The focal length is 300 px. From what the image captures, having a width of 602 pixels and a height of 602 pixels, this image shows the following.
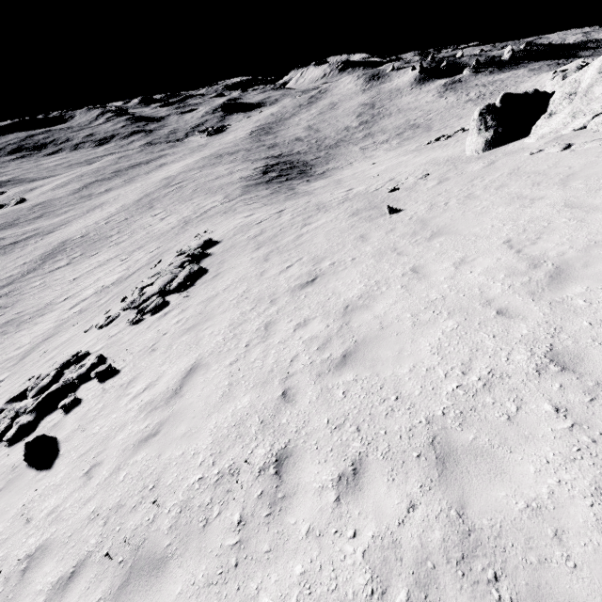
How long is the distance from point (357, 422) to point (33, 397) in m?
11.6

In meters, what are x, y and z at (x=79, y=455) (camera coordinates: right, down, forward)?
(-4.81, 3.36, 6.54)

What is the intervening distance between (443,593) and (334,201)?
19.5m

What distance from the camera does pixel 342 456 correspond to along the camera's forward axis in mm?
4168

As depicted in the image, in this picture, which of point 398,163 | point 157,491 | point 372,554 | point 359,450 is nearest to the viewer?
point 372,554

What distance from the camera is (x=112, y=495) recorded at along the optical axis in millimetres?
5145

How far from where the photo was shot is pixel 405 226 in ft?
36.4

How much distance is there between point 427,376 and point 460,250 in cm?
455

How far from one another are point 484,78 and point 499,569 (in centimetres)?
10512

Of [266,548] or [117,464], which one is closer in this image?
[266,548]

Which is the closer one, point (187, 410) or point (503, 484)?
point (503, 484)

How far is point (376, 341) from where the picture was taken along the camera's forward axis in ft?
19.8

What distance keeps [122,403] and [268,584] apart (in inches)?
242

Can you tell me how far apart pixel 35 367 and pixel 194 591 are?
17478mm

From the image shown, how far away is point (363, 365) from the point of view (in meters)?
5.58

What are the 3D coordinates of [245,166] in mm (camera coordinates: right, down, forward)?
(-9070, -21723, 48781)

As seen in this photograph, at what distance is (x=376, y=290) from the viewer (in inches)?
308

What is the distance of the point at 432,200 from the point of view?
1262 cm

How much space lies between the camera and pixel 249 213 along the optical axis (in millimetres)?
24375

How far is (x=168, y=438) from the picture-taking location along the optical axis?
18.9 feet

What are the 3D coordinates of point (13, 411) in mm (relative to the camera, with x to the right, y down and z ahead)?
(-9636, 3706, 10094)

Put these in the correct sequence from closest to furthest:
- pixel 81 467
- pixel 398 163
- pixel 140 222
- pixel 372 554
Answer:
pixel 372 554 < pixel 81 467 < pixel 398 163 < pixel 140 222

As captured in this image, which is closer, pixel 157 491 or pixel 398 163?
pixel 157 491
